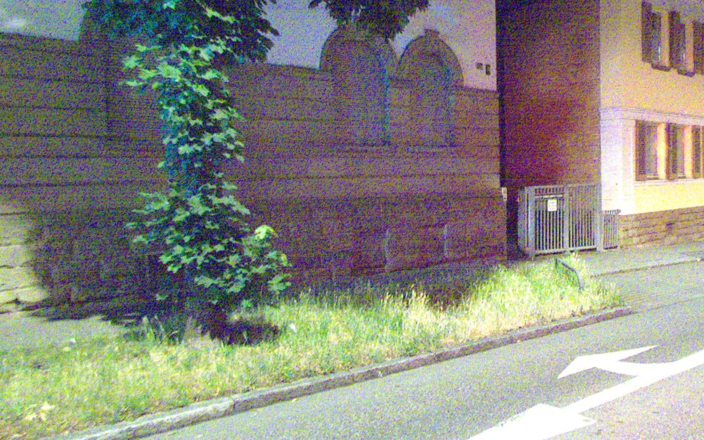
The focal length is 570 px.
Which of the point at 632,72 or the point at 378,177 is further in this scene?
the point at 632,72

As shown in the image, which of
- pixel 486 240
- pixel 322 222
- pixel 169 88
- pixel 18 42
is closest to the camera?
pixel 169 88

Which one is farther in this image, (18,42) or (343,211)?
(343,211)

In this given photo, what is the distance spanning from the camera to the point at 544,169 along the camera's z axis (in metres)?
16.0

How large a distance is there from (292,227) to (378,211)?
1.59 meters

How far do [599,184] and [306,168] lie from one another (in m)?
8.14

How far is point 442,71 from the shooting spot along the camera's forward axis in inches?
412

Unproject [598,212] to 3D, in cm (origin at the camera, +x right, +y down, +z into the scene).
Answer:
(603, -17, 1344)

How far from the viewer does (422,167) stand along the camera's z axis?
10.1 metres

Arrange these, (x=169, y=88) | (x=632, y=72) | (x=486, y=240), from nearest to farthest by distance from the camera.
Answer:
(x=169, y=88) < (x=486, y=240) < (x=632, y=72)

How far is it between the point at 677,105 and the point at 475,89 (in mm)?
8494

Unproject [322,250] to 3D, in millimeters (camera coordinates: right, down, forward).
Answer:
(-427, 450, 8895)

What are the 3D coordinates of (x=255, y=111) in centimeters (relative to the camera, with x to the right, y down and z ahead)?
(-134, -149, 821)

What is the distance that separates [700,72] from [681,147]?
266 centimetres

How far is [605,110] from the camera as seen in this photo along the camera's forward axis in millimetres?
14244

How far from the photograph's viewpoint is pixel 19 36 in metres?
6.62

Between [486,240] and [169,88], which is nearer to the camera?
[169,88]

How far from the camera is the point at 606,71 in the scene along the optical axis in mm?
14172

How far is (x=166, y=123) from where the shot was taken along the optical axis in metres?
4.90

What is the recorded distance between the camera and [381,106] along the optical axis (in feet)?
31.8

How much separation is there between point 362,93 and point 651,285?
572 centimetres

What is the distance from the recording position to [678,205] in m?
15.7

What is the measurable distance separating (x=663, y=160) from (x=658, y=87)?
6.48ft
